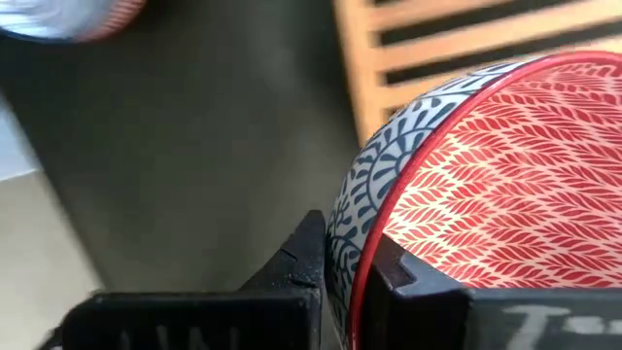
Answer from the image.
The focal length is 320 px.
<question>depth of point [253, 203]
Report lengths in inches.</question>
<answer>About 10.4 in.</answer>
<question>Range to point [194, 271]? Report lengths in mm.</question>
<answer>About 288 mm.</answer>
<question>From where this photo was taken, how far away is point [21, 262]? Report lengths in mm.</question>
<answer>About 297 mm.</answer>
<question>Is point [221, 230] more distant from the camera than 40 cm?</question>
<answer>No.</answer>
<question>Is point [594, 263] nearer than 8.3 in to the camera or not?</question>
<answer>Yes.</answer>
